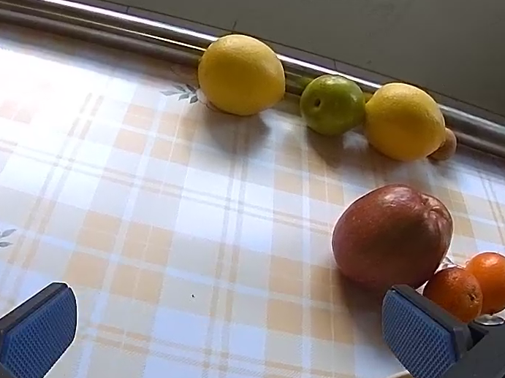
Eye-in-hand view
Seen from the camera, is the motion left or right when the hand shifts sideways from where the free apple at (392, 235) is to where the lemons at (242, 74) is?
Left.
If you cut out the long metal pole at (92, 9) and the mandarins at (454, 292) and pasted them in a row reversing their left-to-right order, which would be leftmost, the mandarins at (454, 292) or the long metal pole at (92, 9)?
The mandarins.
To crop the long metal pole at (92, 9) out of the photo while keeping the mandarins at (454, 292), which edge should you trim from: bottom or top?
Top.
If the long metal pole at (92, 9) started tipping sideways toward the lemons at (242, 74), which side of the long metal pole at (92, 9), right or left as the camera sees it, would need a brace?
Right.
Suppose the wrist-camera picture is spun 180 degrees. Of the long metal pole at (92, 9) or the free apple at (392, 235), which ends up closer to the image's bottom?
The long metal pole.
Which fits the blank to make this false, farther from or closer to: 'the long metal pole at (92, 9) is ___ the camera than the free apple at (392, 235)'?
Closer to.
